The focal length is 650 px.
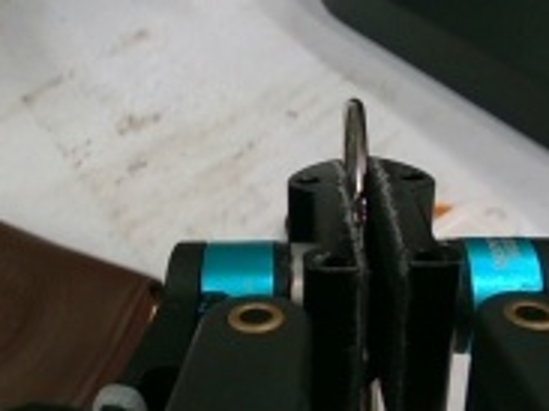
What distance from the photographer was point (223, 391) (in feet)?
0.21

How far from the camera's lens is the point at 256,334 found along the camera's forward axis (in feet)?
0.24

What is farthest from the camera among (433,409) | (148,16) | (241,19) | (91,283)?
(148,16)

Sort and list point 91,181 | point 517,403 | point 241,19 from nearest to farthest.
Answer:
point 517,403 < point 91,181 < point 241,19

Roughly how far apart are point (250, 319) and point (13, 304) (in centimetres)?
15.7

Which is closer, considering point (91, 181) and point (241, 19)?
point (91, 181)

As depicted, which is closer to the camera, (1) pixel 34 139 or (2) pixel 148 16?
(1) pixel 34 139

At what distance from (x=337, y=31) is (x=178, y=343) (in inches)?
10.32

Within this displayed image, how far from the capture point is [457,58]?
254 mm

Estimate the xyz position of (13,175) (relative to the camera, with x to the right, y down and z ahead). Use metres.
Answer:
(-0.119, -0.013, 0.305)

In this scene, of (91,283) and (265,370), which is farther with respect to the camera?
(91,283)

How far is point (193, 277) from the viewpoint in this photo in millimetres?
93

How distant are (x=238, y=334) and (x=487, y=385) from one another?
2.9cm

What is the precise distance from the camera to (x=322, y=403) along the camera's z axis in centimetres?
8.8

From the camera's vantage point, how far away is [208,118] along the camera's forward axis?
0.30 metres

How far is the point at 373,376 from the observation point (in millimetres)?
93

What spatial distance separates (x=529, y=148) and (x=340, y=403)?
0.592 ft

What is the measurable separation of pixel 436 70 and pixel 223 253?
0.657 ft

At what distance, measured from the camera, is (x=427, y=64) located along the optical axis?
276mm

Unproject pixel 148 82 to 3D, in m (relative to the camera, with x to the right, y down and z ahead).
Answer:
(-0.062, -0.060, 0.329)

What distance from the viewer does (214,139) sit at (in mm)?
287

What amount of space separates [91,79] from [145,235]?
123 millimetres

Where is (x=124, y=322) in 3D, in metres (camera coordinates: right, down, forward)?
(-0.046, 0.036, 0.200)
